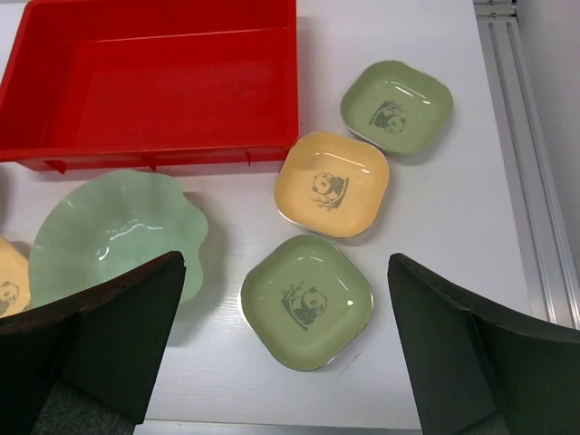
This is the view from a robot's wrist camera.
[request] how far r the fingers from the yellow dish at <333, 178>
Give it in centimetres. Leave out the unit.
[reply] 37.5
